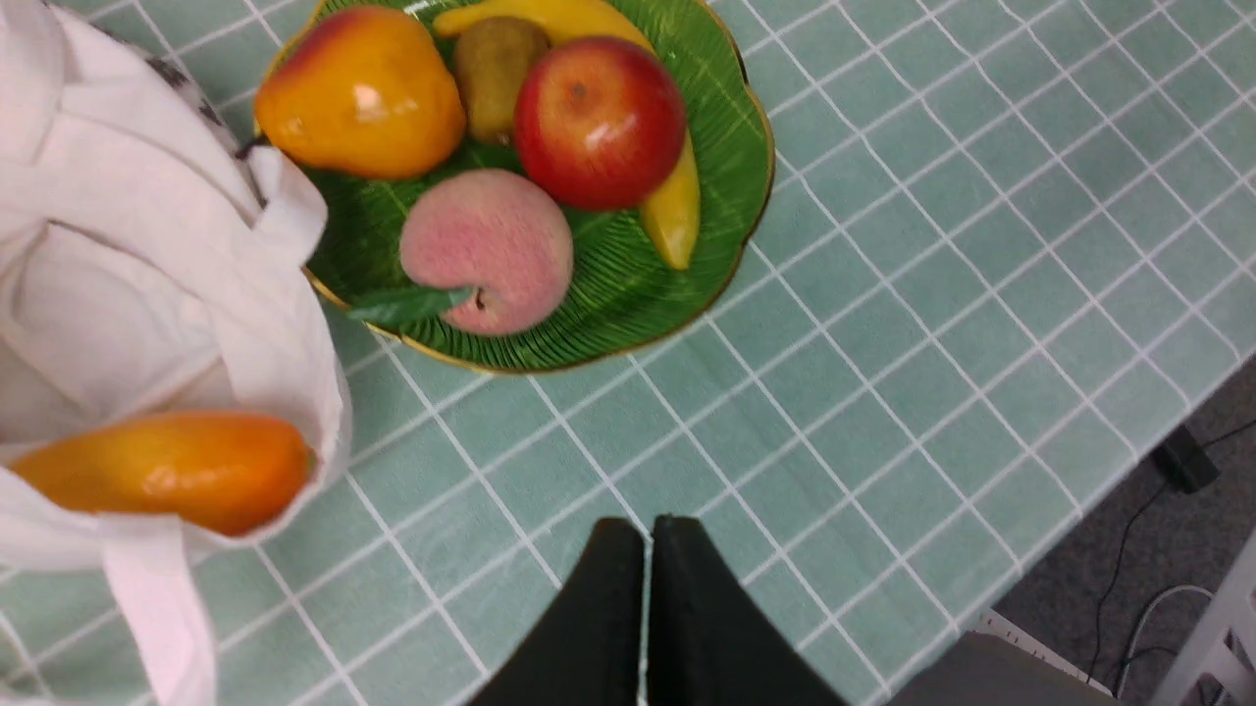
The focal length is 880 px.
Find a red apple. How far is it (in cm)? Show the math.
Pixel: (600, 109)
Endpoints: (515, 123), (685, 123)
Size in the image = 685 - 515 = 170 px
True size ≈ 7.7 cm
Depth = focal length * true size / size in the image = 880 * 7.7 / 170 = 39.9 cm
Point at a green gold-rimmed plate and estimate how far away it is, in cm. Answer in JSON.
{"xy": [634, 300], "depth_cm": 44.5}
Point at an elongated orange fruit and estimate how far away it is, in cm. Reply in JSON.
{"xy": [207, 467], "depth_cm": 33.8}
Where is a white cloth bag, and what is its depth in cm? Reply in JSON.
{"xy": [163, 315], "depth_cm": 40.6}
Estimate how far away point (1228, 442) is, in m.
1.552
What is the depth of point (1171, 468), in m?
1.497
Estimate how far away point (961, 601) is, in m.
0.435
